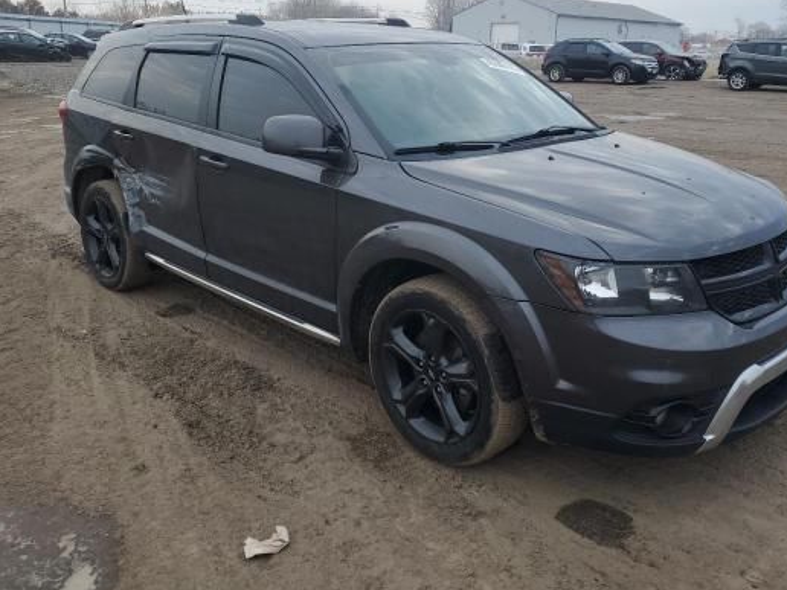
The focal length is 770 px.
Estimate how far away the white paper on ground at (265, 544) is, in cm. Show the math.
Edges: (242, 553), (289, 534)
Physical size ≈ 18.5 cm
Size in the image = √((289 - 242)² + (553 - 534)²) = 51 px
Depth = focal length × physical size / size in the image = 770 × 18.5 / 51 = 279.3 cm
